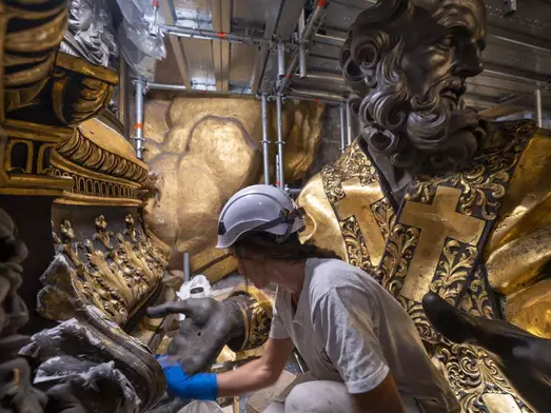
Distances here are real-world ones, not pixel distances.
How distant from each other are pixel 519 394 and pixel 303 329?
0.44 m

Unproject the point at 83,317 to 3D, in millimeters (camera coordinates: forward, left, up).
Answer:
(457, 231, -134)

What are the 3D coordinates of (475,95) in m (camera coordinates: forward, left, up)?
(2.36, -1.32, 0.73)

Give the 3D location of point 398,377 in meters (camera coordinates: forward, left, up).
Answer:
(0.79, -0.27, -0.37)

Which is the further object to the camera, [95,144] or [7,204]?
[95,144]

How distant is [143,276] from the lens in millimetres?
1428

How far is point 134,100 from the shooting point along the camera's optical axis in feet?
8.09

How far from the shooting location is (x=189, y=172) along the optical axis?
257 cm

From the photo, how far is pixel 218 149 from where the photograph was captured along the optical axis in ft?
8.72

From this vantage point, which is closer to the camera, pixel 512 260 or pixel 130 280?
pixel 512 260

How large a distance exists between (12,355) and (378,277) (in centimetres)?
84

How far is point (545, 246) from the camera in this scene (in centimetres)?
71

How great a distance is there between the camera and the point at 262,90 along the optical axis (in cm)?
251

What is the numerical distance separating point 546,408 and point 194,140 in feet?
8.26

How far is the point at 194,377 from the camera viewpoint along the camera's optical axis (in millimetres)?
978

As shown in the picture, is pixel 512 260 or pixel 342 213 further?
pixel 342 213

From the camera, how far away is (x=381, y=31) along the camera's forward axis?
1013 mm

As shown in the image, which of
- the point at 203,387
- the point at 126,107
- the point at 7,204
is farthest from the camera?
the point at 126,107

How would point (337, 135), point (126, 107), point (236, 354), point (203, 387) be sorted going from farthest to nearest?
point (337, 135)
point (126, 107)
point (236, 354)
point (203, 387)

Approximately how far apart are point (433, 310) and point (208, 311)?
0.80m

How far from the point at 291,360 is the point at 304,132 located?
5.76ft

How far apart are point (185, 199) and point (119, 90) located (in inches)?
32.0

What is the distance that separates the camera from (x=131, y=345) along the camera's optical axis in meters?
0.47
